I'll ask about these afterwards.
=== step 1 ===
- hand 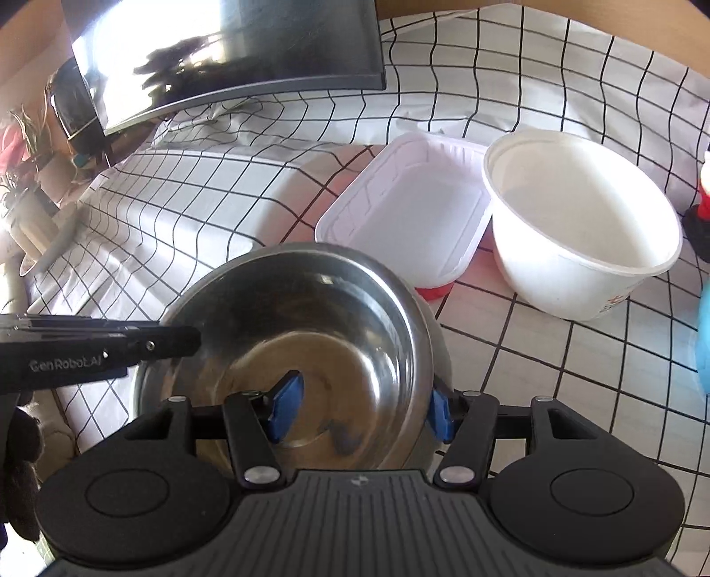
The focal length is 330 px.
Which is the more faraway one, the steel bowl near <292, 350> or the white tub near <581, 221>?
The white tub is further.
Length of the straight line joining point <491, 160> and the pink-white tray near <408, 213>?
It comes to 0.103 m.
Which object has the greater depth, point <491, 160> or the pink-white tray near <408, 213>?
My answer is the pink-white tray near <408, 213>.
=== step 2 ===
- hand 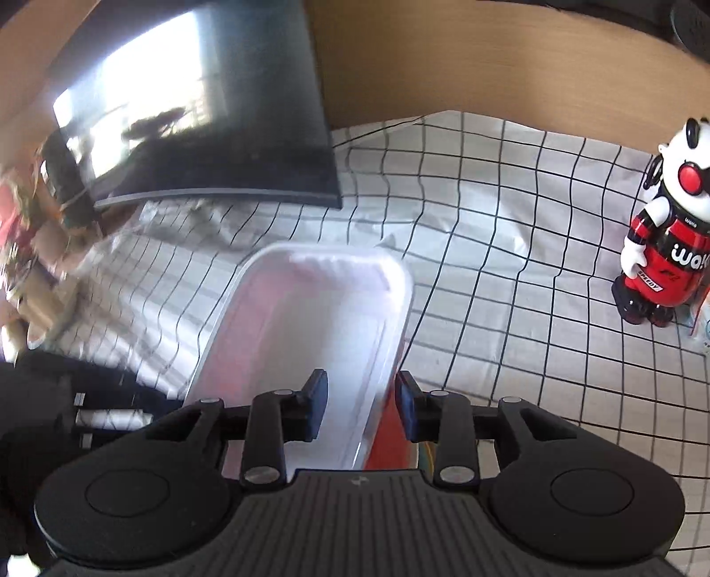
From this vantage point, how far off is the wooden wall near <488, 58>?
About 0.271 m from the camera.
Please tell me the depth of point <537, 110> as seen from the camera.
Point <537, 110> sits about 0.288 m away.
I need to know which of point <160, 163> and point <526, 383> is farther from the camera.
Probably point <160, 163>.
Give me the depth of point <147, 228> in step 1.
0.342 m from the camera.
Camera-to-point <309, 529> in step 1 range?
It's about 0.043 m away.
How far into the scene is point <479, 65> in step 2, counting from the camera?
0.282 m from the camera.
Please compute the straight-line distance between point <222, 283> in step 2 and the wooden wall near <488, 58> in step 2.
I'd say 0.407 m.
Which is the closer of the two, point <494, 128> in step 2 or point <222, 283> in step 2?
That's point <494, 128> in step 2.
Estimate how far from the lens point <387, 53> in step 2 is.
Roughly 0.311 m.
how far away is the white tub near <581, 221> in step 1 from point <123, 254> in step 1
I get 0.512 m.
